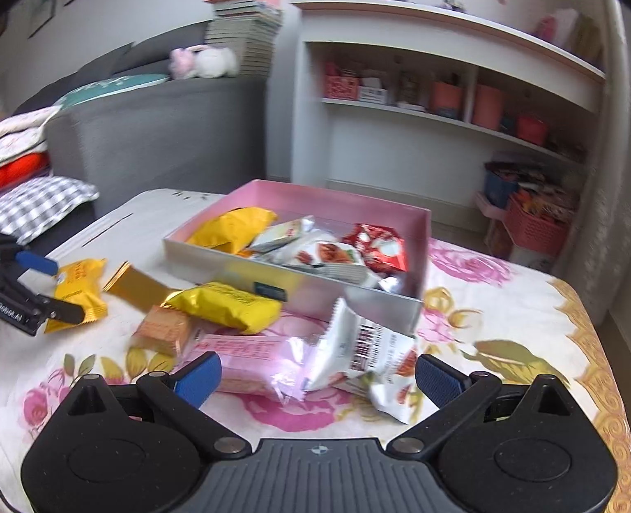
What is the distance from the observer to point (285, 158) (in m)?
1.213

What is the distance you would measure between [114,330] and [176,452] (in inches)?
9.70

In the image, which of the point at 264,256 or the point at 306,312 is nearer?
the point at 306,312

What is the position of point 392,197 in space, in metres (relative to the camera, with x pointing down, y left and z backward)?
(-0.247, -0.314, -1.222)

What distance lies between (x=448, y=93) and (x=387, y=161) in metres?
0.389

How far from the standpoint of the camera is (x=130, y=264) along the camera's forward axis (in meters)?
0.311

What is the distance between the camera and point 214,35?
0.797m

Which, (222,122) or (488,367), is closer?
(488,367)

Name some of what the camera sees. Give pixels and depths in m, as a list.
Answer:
- pink pack (254, 362): 0.173 m
- white pack (365, 354): 0.181 m

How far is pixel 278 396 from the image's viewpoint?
168 mm

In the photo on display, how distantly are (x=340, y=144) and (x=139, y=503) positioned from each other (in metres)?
1.250

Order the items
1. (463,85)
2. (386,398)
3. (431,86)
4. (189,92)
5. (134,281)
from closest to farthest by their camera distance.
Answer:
(386,398)
(134,281)
(189,92)
(463,85)
(431,86)

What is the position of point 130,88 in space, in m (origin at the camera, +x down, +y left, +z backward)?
(-0.479, 0.512, -0.642)

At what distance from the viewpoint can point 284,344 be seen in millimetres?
182

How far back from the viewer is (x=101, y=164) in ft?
1.598

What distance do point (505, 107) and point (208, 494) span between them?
120.9cm

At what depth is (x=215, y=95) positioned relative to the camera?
772 mm

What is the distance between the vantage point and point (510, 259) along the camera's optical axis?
817 millimetres
